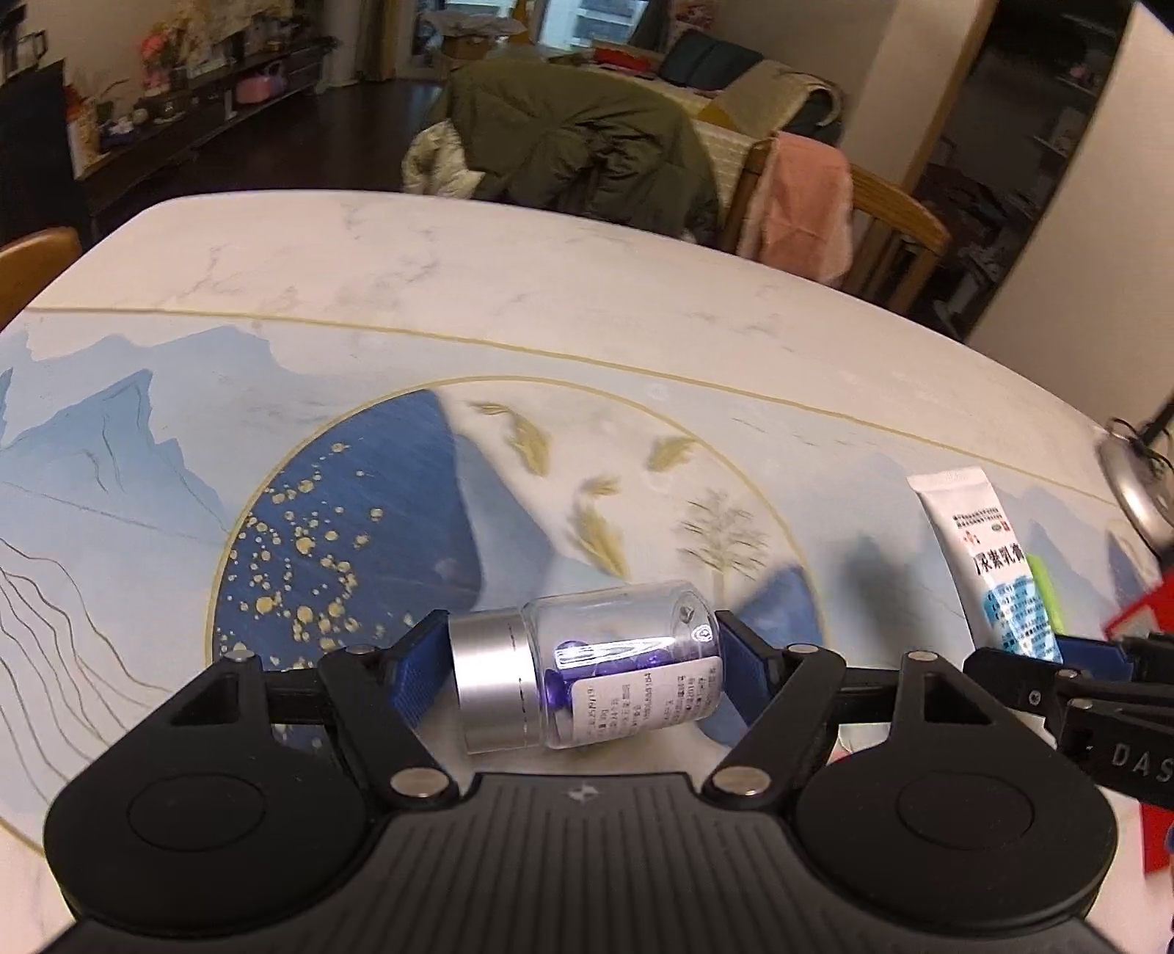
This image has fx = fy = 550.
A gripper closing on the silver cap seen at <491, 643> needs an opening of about 1.8 cm.
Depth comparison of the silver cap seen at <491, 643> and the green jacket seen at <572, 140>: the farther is the green jacket.
